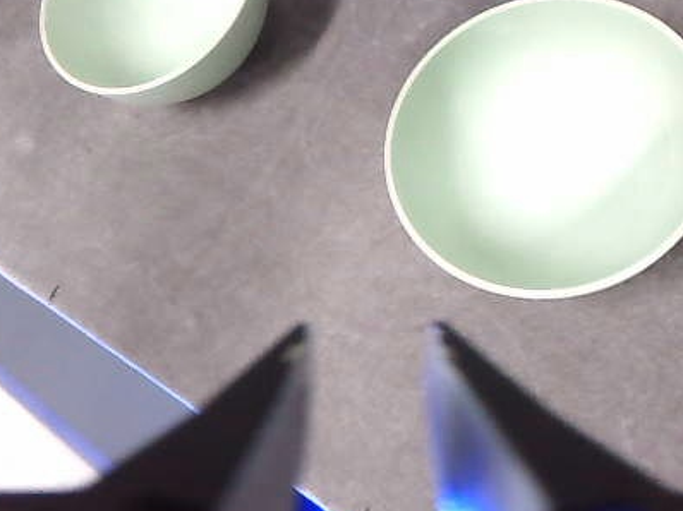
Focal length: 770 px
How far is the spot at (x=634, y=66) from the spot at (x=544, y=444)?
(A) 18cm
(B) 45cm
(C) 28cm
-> (C)
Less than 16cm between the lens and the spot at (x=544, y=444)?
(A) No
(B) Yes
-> (B)
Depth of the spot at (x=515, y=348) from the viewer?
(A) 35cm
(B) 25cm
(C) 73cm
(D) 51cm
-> (A)
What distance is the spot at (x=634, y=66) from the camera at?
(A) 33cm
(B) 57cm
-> (A)
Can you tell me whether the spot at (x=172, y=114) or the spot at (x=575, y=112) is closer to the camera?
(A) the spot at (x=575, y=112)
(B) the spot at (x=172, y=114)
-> (A)
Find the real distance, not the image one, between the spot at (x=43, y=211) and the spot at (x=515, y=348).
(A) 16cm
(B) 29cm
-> (B)
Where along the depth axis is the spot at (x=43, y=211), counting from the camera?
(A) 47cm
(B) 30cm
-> (A)
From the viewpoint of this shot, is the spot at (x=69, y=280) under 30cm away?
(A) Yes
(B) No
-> (B)
